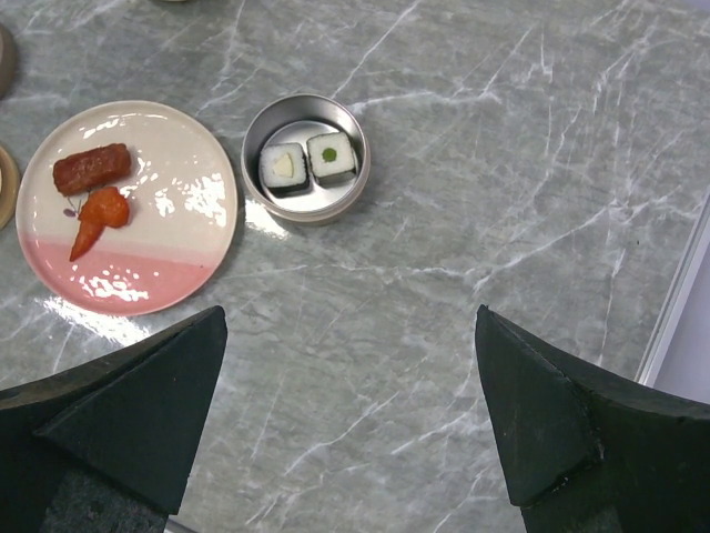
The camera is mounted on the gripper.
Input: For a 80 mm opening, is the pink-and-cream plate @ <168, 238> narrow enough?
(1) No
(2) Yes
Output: (1) No
